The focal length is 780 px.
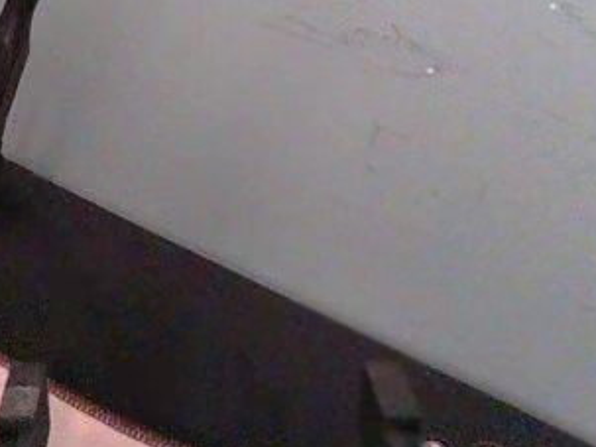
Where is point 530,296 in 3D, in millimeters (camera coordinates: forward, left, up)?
(455, -124, -38)

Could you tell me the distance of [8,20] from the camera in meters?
0.25

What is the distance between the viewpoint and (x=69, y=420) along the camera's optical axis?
1.019 ft

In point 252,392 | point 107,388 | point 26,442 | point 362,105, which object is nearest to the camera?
point 26,442

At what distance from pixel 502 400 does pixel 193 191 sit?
216 millimetres

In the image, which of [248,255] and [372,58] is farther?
[248,255]

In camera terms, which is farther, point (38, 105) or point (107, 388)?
point (38, 105)

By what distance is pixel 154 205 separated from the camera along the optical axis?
18.08 inches

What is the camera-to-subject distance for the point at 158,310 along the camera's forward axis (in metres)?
0.40

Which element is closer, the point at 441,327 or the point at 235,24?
the point at 235,24

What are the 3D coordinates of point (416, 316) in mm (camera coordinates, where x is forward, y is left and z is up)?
(468, -65, -52)

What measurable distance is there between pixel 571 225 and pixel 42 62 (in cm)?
30.3

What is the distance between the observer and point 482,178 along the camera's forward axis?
0.43 meters

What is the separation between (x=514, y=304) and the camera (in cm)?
45.8

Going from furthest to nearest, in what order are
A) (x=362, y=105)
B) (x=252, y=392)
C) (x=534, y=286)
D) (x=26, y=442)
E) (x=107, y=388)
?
1. (x=534, y=286)
2. (x=362, y=105)
3. (x=252, y=392)
4. (x=107, y=388)
5. (x=26, y=442)

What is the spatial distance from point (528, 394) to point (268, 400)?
17.6 cm

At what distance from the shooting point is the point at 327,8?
0.40 m

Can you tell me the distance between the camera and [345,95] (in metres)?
0.42

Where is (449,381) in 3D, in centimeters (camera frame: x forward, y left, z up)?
(46.7, -8.3, -8.8)

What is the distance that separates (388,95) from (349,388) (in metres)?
0.15

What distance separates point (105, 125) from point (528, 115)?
0.23 metres

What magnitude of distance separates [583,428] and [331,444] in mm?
182

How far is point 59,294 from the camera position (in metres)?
0.38
